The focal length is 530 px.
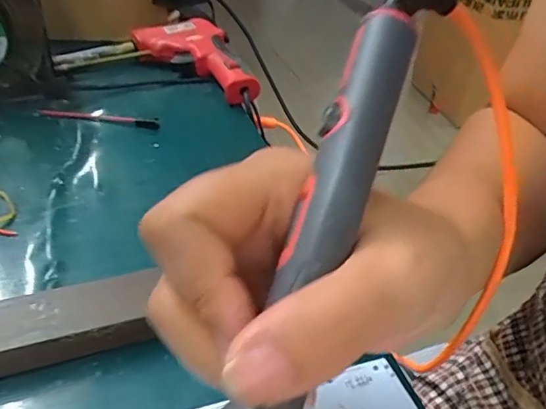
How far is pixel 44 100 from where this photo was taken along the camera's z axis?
17.62 inches

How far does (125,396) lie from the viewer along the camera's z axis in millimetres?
236

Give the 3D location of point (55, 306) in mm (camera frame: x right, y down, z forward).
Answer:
(-103, 49, 250)

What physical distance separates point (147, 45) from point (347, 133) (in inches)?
16.70

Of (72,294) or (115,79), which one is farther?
(115,79)

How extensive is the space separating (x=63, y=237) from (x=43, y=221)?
0.021 metres

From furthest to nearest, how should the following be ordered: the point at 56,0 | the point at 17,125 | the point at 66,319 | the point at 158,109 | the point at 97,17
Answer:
the point at 97,17, the point at 56,0, the point at 158,109, the point at 17,125, the point at 66,319

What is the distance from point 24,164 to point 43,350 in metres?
0.188

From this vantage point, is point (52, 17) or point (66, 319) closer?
point (66, 319)

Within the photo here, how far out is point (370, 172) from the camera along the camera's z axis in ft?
0.501

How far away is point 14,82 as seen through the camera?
0.432 m

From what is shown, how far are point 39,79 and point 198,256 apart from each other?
15.09 inches

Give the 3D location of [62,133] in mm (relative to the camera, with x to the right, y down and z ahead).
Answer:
(-166, -56, 415)

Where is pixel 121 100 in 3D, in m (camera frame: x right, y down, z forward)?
(-0.134, -0.092, 0.466)

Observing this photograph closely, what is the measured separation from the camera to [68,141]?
40.5 centimetres

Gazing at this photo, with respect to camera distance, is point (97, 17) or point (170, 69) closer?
point (170, 69)

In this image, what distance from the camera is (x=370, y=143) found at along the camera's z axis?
15.3cm

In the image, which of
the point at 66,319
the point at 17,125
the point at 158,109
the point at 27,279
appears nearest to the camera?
the point at 66,319

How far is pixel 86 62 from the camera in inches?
19.81

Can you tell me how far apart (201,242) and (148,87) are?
386 mm

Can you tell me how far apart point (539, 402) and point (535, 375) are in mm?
14

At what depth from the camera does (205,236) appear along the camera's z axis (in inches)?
5.46

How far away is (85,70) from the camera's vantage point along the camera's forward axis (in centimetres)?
49.7
